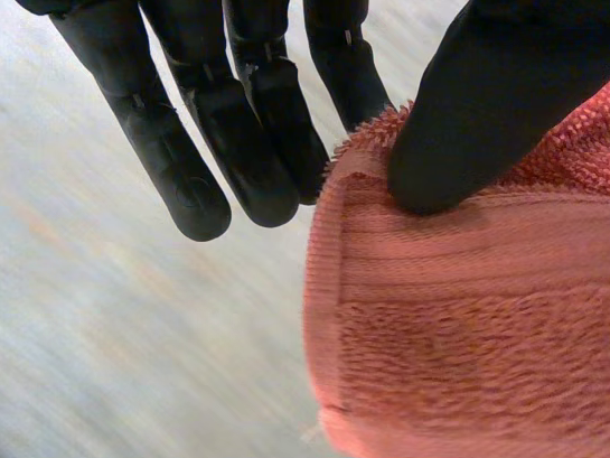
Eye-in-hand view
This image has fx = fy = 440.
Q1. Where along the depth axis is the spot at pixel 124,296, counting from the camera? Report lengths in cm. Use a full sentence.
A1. In this image, the depth of the spot at pixel 124,296 is roughly 54.3cm.

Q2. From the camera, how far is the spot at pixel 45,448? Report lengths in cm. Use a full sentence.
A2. The camera sees the spot at pixel 45,448 at a depth of 51.9cm.

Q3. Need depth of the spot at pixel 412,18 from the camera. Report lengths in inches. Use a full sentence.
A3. From the lens, the spot at pixel 412,18 is about 23.9in away.

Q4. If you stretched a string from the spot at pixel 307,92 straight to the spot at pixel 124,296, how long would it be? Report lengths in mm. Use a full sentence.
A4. Between the spot at pixel 307,92 and the spot at pixel 124,296, the distance is 350mm.

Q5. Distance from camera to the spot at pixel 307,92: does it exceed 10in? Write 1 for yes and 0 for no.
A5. 1

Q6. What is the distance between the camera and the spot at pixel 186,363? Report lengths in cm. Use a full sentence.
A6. The spot at pixel 186,363 is at a depth of 53.8cm.

